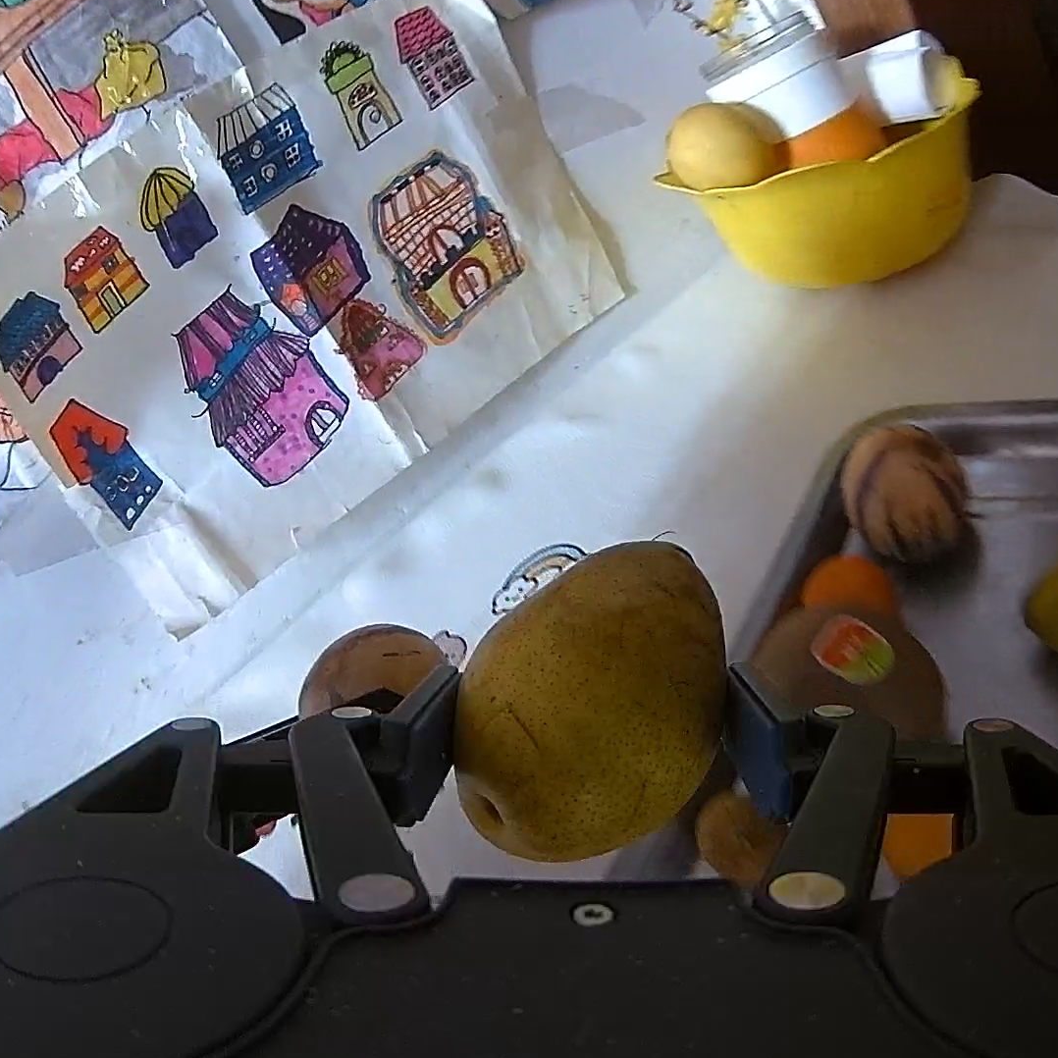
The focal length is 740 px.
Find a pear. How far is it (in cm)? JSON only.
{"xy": [593, 698], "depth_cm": 11.2}
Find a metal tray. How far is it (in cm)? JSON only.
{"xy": [1029, 459], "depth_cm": 26.2}
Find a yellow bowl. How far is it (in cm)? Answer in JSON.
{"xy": [843, 220], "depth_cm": 36.0}
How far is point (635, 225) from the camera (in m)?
0.486
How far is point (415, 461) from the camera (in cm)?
45.1
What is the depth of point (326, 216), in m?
0.374
